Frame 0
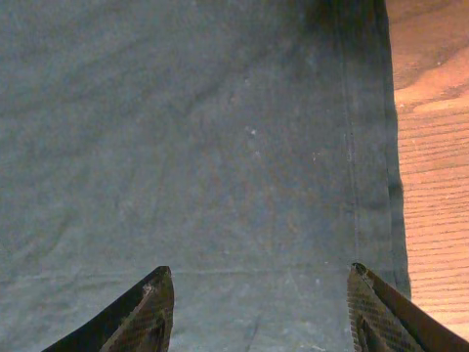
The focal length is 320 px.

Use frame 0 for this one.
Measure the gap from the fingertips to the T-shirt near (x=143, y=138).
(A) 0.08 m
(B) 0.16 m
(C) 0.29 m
B

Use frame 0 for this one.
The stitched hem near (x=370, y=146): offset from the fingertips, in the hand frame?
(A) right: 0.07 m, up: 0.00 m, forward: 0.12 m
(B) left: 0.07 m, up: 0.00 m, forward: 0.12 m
A

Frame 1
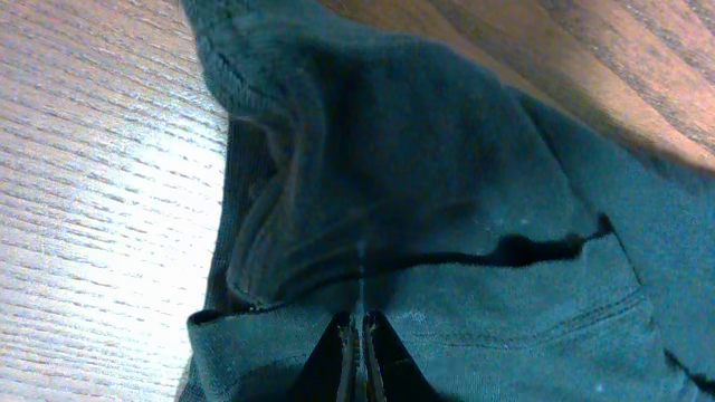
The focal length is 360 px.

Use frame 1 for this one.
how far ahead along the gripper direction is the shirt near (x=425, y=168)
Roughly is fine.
0.02 m

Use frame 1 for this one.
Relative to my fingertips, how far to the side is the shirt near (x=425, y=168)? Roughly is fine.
right: 0.02 m

